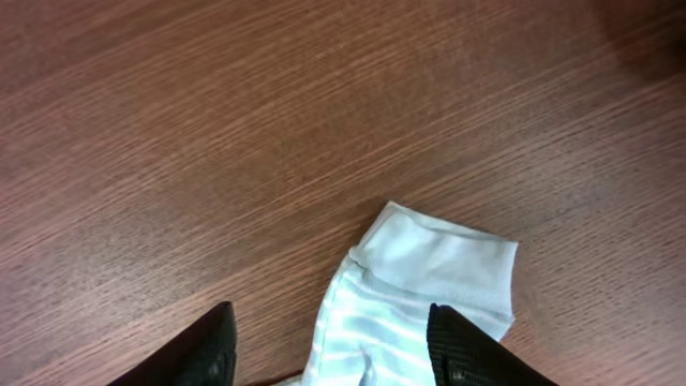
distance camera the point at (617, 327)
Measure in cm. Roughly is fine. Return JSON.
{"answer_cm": 17}
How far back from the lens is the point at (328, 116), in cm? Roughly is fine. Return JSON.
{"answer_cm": 18}
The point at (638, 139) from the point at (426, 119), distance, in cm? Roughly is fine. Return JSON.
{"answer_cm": 11}
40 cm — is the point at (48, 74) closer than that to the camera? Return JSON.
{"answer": true}
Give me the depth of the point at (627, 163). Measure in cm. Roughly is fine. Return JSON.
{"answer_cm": 17}
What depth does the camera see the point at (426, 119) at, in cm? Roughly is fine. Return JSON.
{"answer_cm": 18}
